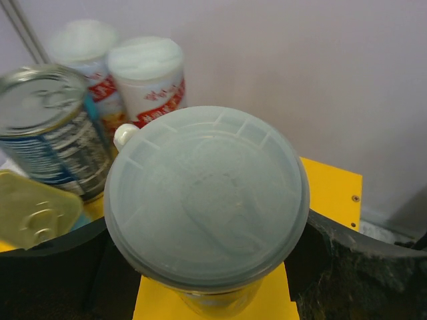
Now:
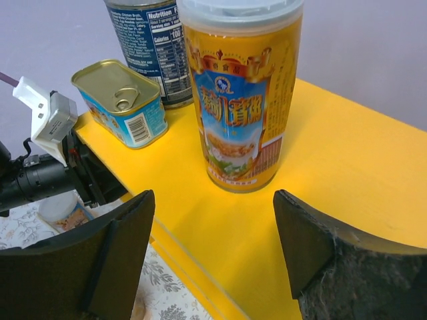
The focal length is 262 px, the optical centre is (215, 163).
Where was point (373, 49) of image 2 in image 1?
[281, 82]
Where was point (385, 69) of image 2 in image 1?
[293, 98]
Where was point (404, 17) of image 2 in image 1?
[302, 58]
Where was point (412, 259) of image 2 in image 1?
on the gripper
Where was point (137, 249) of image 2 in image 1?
on the gripper
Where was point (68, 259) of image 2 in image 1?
on the gripper
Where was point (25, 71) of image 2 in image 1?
out of view
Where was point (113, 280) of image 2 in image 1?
on the gripper
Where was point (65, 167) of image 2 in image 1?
out of view
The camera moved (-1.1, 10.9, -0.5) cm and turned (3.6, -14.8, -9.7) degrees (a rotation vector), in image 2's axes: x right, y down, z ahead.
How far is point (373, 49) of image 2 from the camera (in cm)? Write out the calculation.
In image 1: (281, 82)
Lens distortion: small
Corrected for the turn = (281, 82) rotated by (-3.6, 14.8, 9.7) degrees = (371, 111)
Parallax in y = 111 - 49 = 62 px
Pixels from centre = 111 - 163 = -52 px
Depth = (focal length * move down - pixels from centre * move ahead) / parallax = (262 * 10.9 - (-52) * (-0.5)) / 62 = (2855.8 - 26) / 62 = 2829.8 / 62 = 45.6 cm
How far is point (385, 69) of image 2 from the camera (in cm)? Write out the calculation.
In image 1: (293, 98)
Lens distortion: small
Corrected for the turn = (293, 98) rotated by (-3.6, 14.8, 9.7) degrees = (383, 130)
Parallax in y = 130 - 69 = 61 px
Pixels from centre = 130 - 163 = -33 px
Depth = (focal length * move down - pixels from centre * move ahead) / parallax = (262 * 10.9 - (-33) * (-0.5)) / 61 = (2855.8 - 16.5) / 61 = 2839.3 / 61 = 46.5 cm
